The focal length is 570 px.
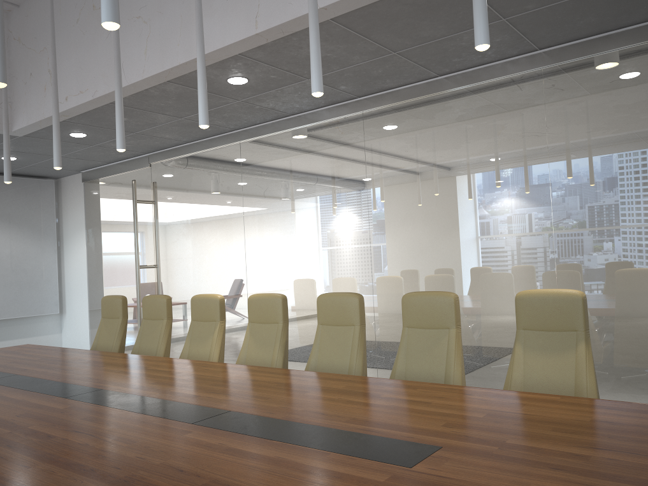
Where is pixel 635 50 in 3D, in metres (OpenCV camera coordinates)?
(2.64, -1.63, 4.78)

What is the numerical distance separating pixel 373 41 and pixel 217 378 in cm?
302

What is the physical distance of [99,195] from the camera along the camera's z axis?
9773mm

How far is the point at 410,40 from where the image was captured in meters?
4.82

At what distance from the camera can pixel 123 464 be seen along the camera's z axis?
7.34 ft

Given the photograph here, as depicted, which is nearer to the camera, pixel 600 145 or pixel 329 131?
pixel 600 145

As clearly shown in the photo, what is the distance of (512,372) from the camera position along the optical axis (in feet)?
11.9

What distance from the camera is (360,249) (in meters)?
6.48

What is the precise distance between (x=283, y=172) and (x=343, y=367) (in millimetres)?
3471

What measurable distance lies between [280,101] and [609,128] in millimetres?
3389

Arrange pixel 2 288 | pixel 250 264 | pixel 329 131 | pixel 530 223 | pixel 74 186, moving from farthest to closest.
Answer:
pixel 74 186 → pixel 2 288 → pixel 250 264 → pixel 329 131 → pixel 530 223

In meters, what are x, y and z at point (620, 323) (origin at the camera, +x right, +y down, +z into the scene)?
(2.55, 0.69, 4.86)

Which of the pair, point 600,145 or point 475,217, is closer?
point 600,145

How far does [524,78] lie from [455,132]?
82 cm

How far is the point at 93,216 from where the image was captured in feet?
32.4

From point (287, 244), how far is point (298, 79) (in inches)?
87.8

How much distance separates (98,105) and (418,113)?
137 inches

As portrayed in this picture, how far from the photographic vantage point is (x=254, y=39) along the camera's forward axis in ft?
15.1

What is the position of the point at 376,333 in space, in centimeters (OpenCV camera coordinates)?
(59, 102, 636)

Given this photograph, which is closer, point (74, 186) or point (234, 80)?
point (234, 80)

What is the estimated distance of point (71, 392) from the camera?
369 cm

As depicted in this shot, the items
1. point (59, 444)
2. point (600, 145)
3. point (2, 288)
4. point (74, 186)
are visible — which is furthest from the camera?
point (74, 186)

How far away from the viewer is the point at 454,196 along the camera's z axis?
228 inches
